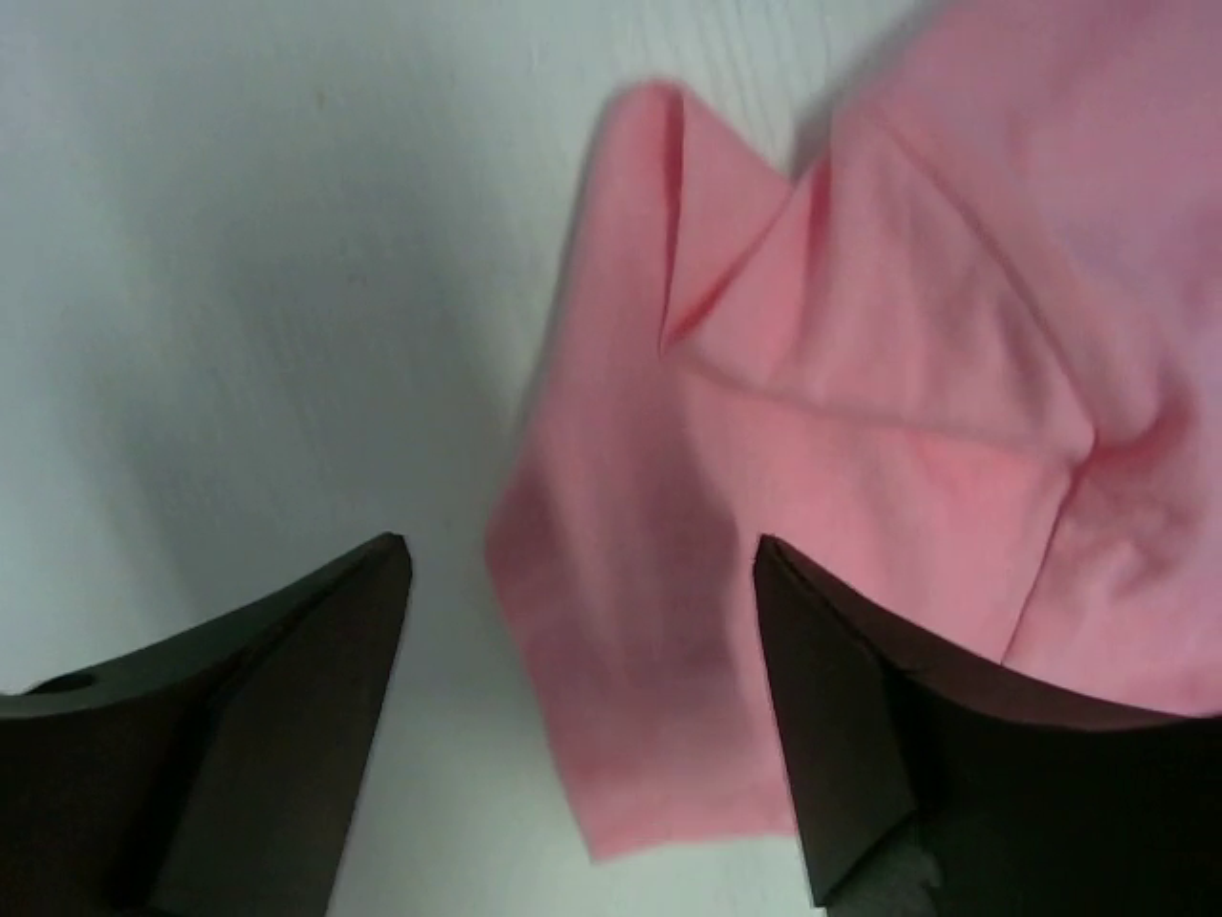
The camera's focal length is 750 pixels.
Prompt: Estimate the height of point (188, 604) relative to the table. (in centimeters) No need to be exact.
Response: It's 0 centimeters up.

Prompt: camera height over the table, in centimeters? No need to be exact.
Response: The camera is at 15 centimeters.

